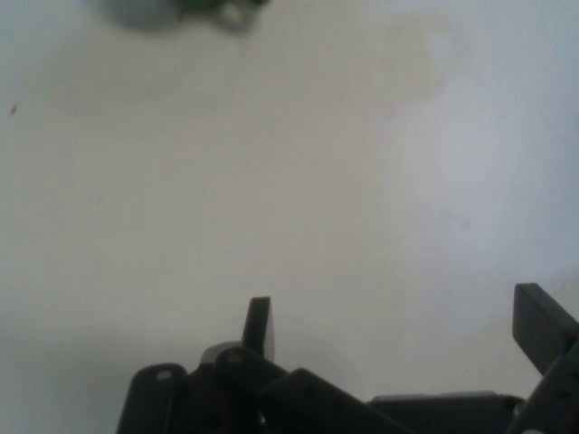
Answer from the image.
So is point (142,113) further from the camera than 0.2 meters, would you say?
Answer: Yep.
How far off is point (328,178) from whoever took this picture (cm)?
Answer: 31 centimeters.
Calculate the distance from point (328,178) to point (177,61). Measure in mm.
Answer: 105 millimeters.
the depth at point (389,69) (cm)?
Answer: 31 centimeters.
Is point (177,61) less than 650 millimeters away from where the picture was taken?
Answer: Yep.
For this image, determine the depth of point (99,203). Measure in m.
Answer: 0.29 meters.
